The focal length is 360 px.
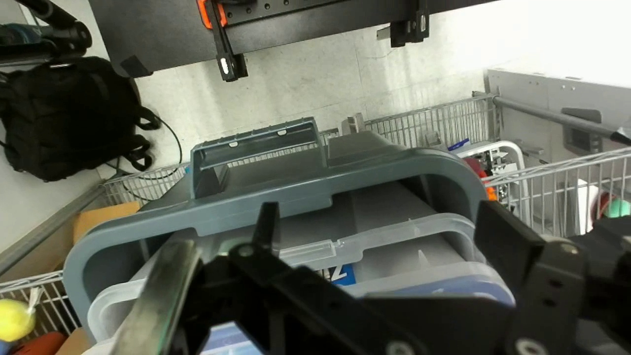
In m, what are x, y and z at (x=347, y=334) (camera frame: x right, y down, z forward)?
(0.007, 0.033, 0.075)

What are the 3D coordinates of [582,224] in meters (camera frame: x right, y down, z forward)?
(0.677, 0.118, 0.912)

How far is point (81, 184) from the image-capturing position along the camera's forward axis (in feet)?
3.950

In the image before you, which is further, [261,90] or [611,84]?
[261,90]

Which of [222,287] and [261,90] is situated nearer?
[222,287]

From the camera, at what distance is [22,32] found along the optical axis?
0.922 meters

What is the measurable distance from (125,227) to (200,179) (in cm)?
8.2

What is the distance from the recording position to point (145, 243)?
0.461 meters

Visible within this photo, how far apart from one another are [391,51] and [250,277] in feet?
3.944

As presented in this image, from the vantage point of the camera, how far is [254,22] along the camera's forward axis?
47.5cm

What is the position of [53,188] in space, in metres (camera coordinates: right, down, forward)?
(-0.776, 0.033, 1.076)

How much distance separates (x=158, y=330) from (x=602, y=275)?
0.130 m

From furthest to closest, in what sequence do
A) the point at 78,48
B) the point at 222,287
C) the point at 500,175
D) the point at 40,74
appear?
the point at 40,74
the point at 500,175
the point at 78,48
the point at 222,287

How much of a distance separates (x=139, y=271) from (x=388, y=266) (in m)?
0.268

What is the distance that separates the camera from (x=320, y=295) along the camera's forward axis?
0.088 meters

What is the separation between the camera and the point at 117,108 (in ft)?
3.566

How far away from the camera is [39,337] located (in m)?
0.674

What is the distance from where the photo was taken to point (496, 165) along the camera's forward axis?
1.025 metres

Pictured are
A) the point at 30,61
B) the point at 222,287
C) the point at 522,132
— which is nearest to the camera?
the point at 222,287

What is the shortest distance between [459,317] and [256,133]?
12.69 inches

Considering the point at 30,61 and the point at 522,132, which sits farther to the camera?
the point at 522,132

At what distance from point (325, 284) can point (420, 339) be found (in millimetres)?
26

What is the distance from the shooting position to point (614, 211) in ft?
2.682
